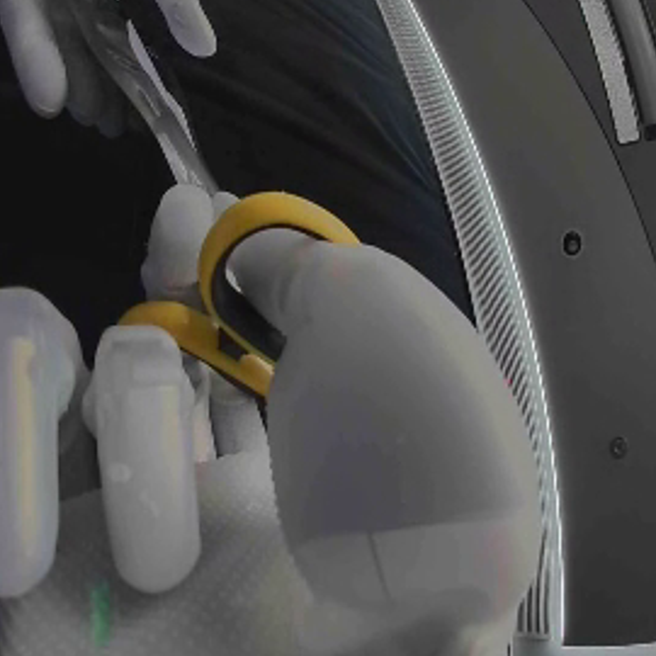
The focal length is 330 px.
**Question:** pixel column 414, row 139 further than 4 m from cam
Answer yes or no.
**Answer:** No.

**Question:** Is pixel column 270, row 132 nearer to the point the photo was taken from than pixel column 472, row 188? Answer yes or no.
**Answer:** Yes.

**Question:** How far are pixel column 421, row 134 and pixel column 472, row 188 from each other in m? Tell me briefly.
**Answer:** About 0.36 m.

**Question:** If I'm looking through this camera, how far away is pixel column 421, row 134 in m? Tell me briefly.
**Answer:** 1.53 m, roughly.

**Question:** Pixel column 304, row 10 nearer to the lens than pixel column 445, row 6? Answer yes or no.
**Answer:** Yes.

**Question:** Pixel column 326, row 69: less than 2 m from camera? Answer yes or no.
**Answer:** Yes.

